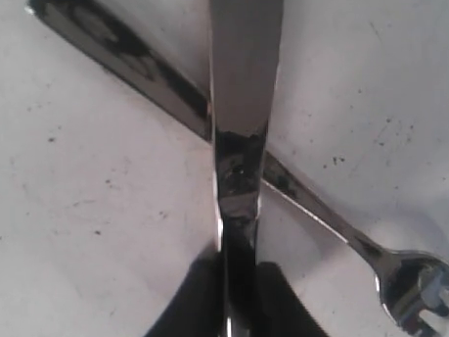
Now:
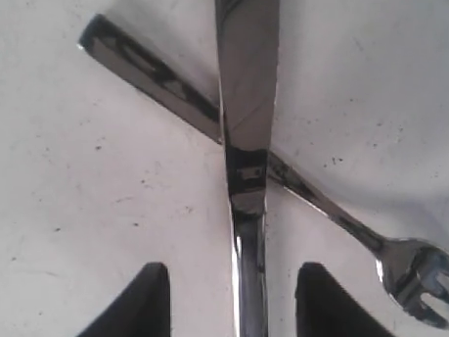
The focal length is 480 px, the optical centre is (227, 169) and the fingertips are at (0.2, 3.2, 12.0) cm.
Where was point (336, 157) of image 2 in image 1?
[337, 156]
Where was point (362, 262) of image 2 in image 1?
[358, 274]
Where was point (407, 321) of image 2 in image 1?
[398, 335]
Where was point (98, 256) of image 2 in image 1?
[49, 270]
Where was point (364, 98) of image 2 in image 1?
[373, 89]
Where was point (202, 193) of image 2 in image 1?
[180, 196]
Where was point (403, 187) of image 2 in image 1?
[409, 192]
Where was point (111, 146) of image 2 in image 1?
[68, 137]
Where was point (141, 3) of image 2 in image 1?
out of view
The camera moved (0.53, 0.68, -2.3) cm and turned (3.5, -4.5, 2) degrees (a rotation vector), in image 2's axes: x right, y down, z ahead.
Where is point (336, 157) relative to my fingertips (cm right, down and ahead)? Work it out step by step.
Same point in image 1: (337, 156)
Lens distortion: small
Without the rotation = (337, 156) rotated by (-3.5, 4.5, -2) degrees = (377, 181)
Parallax in x = 377 - 336 = 41 px
Pixels from centre = 377 - 227 = 150 px
Depth = (focal length × move right - pixels from centre × move ahead) / parallax = (480 × 0.53 - 150 × (-2.3)) / 41 = (254.4 - (-345)) / 41 = 599.4 / 41 = 14.6 cm
Right of the camera = (x - centre x) × depth / focal length = (336 - 227) × 14.6 / 480 = 3.3 cm
Down from the camera = (y - centre y) × depth / focal length = (157 - 169) × 14.6 / 480 = -0.4 cm
From the fingertips = (right, down, depth) - fingertips = (3.3, -0.4, 14.6) - (0.2, 3.2, 12.0) = (3.1, -3.6, 2.6) cm
If I closed now, would that point be between the fingertips? no
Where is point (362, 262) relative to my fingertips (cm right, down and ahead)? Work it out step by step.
Same point in image 1: (358, 274)
Lens distortion: small
Without the rotation = (358, 274) rotated by (-3.5, 4.5, -2) degrees = (406, 303)
Parallax in x = 406 - 362 = 44 px
Pixels from centre = 406 - 227 = 179 px
Depth = (focal length × move right - pixels from centre × move ahead) / parallax = (480 × 0.53 - 179 × (-2.3)) / 44 = (254.4 - (-411.7)) / 44 = 666.1 / 44 = 15.1 cm
Right of the camera = (x - centre x) × depth / focal length = (362 - 227) × 15.1 / 480 = 4.2 cm
Down from the camera = (y - centre y) × depth / focal length = (262 - 169) × 15.1 / 480 = 2.9 cm
From the fingertips = (right, down, depth) - fingertips = (4.2, 2.9, 15.1) - (0.2, 3.2, 12.0) = (4.0, -0.3, 3.1) cm
If I closed now, would that point be between the fingertips? no
